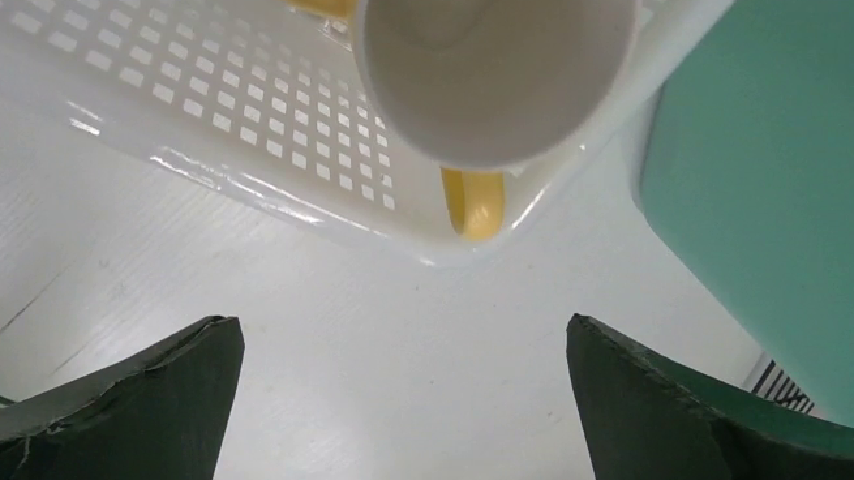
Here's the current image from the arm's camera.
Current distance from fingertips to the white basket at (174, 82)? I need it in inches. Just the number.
4.8
